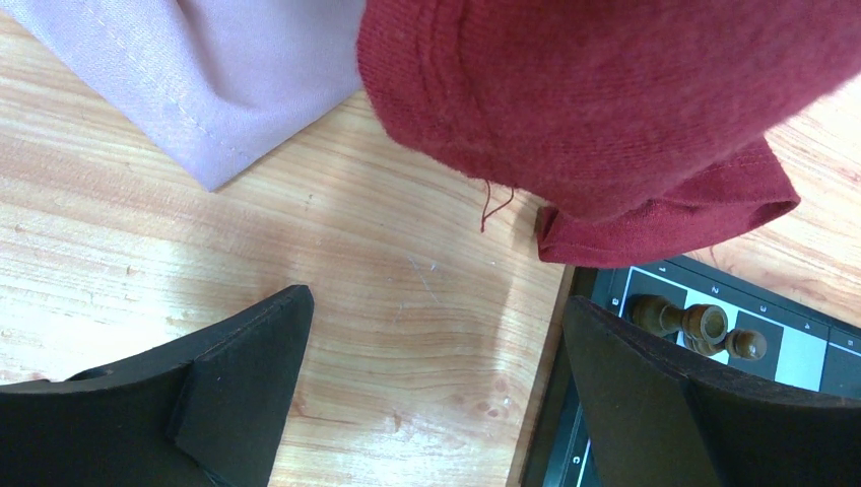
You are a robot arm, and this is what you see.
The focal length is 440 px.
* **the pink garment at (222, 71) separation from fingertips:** 4 inches
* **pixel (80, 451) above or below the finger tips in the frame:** below
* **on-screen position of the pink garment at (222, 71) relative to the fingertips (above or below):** above
